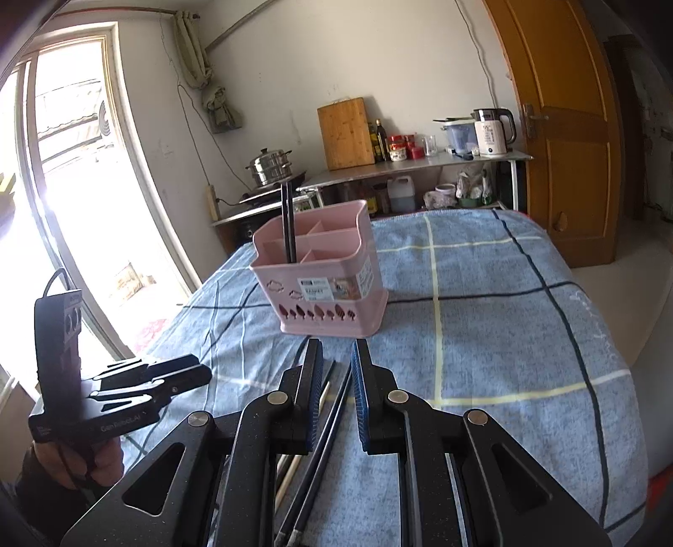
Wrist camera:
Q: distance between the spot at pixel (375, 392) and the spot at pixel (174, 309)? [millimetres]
2568 mm
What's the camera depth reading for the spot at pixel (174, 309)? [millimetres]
About 2124 mm.
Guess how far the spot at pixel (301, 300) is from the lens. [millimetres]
Roughly 315 mm from the viewpoint.
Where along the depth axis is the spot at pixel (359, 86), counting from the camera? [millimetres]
Close to 1237 mm.
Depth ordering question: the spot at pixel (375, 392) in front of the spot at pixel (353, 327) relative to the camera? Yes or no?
Yes
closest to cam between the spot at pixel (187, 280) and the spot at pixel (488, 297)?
The spot at pixel (488, 297), I think.
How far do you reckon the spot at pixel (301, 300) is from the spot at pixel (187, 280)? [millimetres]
Around 1387 mm, point to point.
